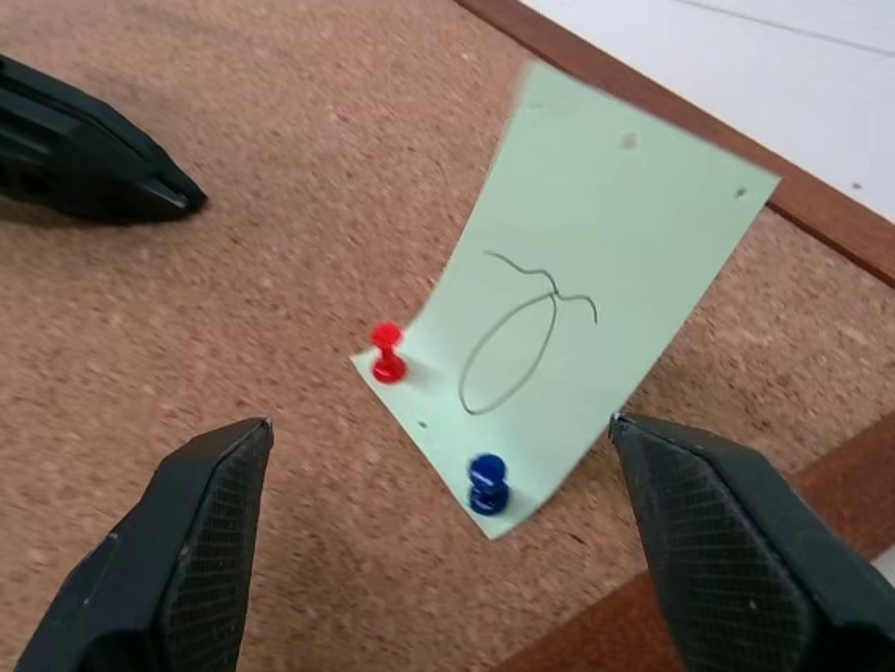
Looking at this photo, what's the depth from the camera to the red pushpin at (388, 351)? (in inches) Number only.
5.1
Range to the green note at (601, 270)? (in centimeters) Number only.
11.8
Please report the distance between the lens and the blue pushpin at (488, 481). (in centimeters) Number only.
10.9
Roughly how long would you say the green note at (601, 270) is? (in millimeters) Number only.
74
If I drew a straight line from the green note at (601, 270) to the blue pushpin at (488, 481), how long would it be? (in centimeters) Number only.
4.6
